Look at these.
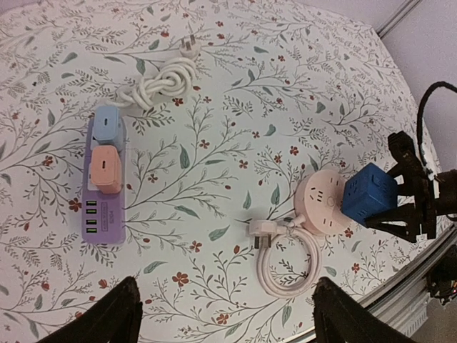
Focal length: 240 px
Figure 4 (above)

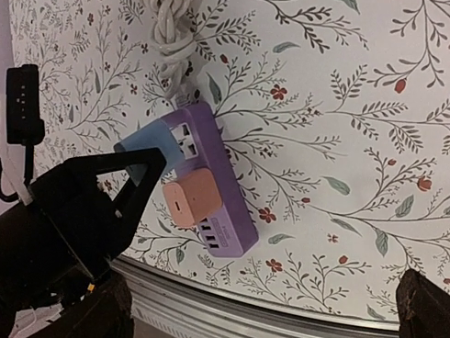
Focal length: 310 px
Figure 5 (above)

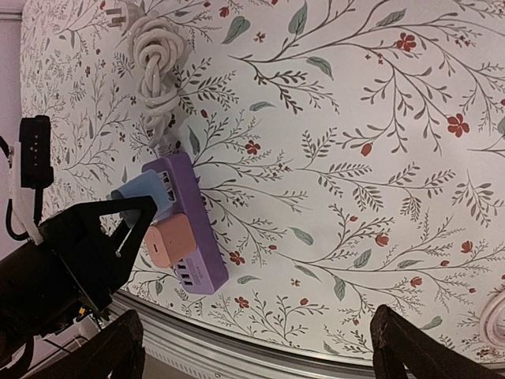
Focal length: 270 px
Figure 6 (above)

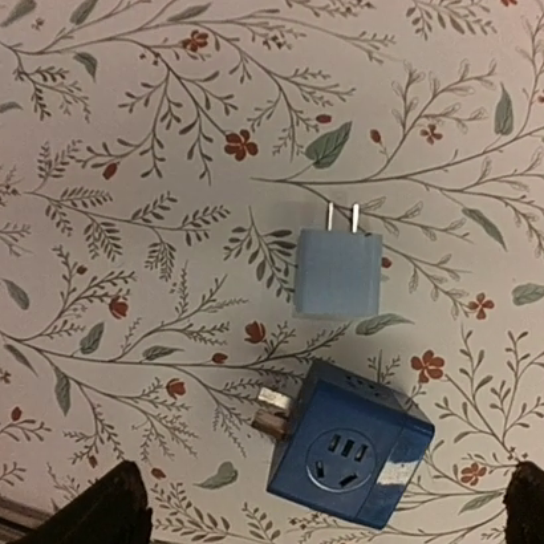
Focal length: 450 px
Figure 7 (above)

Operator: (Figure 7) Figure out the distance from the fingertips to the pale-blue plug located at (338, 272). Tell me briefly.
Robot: 0.137 m in a straight line.
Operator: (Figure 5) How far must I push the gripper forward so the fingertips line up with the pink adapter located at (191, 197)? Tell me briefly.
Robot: Approx. 0.148 m.
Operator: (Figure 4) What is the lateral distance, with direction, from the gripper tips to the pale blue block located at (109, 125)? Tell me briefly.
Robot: Just about 0.126 m left.
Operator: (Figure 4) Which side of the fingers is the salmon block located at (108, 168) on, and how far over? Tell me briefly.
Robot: Roughly 0.120 m left.
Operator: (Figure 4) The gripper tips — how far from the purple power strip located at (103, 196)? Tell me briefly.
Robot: About 0.215 m.
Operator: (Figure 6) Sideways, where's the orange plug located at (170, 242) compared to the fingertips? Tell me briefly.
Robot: Estimate: 0.077 m left.
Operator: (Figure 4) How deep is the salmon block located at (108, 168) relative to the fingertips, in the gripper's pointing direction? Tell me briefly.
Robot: 0.142 m forward.
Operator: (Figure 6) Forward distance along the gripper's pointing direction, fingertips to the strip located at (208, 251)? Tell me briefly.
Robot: Around 0.166 m to go.
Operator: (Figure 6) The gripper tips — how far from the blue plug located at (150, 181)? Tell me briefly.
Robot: Looks like 0.179 m.
